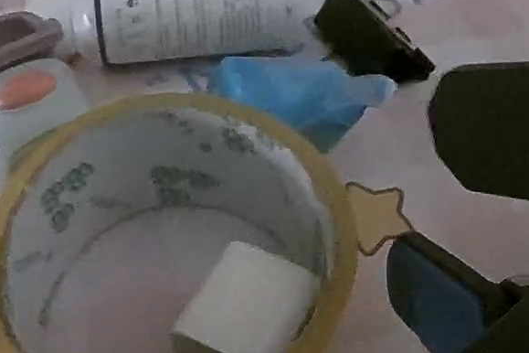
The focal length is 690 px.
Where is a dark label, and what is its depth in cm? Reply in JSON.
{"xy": [189, 16], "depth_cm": 22.5}
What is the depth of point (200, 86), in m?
0.236
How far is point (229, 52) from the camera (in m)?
0.237
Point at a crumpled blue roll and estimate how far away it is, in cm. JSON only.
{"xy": [303, 93], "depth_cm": 19.3}
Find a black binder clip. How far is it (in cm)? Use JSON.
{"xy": [367, 34], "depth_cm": 23.1}
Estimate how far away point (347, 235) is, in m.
0.140
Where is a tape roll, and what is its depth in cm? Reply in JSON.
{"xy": [166, 258], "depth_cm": 18.6}
